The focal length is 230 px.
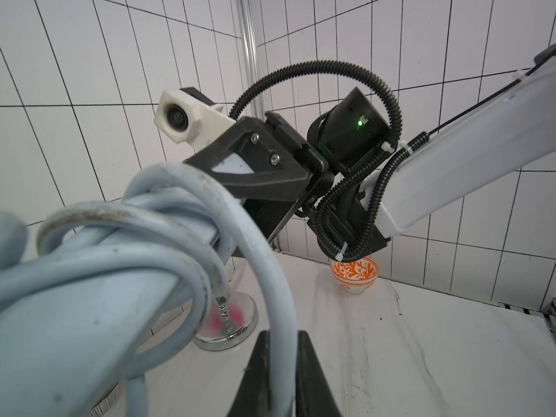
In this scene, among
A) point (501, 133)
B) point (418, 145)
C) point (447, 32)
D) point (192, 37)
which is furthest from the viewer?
point (192, 37)

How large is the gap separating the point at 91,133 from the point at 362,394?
0.607 meters

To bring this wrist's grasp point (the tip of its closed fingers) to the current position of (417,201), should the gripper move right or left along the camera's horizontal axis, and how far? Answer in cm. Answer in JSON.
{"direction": "right", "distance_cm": 12.6}

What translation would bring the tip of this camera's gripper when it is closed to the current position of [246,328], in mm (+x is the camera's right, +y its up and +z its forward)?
(-67, -186, 396)

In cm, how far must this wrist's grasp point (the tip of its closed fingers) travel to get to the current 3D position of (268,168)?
9.6

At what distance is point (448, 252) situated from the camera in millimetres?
567

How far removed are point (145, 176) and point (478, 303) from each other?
0.646m

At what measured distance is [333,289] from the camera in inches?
22.72

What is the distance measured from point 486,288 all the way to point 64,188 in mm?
883

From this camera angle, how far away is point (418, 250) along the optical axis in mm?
605

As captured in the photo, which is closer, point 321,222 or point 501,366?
point 321,222

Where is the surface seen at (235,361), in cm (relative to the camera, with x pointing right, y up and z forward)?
(-7.8, -26.5, 43.1)

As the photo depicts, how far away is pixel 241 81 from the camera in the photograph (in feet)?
2.294

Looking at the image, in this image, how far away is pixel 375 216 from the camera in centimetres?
22.1

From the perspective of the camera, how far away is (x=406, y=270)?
2.095 feet

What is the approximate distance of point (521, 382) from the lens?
0.346 m

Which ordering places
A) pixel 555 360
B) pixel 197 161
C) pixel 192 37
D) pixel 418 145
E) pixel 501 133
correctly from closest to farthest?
pixel 197 161, pixel 501 133, pixel 418 145, pixel 555 360, pixel 192 37

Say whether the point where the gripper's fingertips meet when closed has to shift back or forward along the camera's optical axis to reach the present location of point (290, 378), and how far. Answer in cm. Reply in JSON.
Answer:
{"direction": "back", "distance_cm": 2.7}

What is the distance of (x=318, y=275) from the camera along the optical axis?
0.638 m

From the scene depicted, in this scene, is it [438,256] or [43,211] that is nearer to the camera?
[43,211]

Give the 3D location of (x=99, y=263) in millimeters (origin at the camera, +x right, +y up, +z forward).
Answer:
(-49, -14, 64)

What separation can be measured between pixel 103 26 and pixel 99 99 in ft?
0.398

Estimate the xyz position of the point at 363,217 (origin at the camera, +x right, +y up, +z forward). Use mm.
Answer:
(83, -8, 227)

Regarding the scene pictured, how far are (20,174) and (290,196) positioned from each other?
17.34 inches

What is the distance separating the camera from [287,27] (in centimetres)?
61.7

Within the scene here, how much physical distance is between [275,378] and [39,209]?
1.586 ft

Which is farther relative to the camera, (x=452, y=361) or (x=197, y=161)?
(x=452, y=361)
